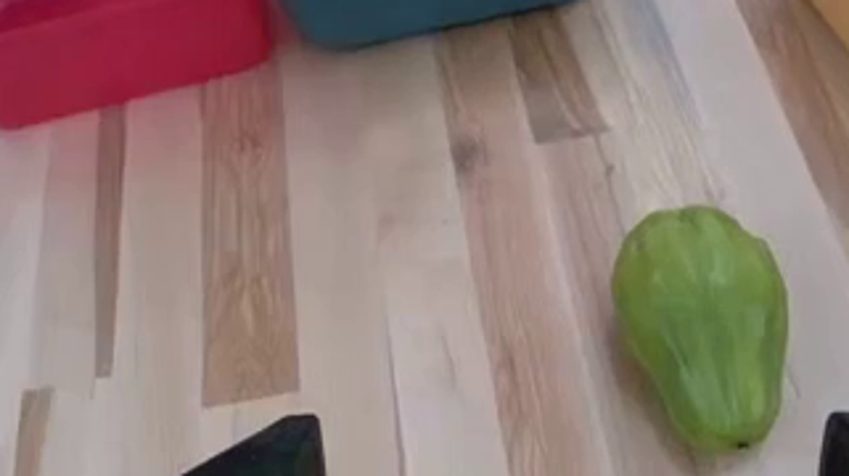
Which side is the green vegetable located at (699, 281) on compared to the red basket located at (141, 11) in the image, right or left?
right

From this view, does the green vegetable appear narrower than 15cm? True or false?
true

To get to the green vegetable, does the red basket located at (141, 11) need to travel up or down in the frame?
down

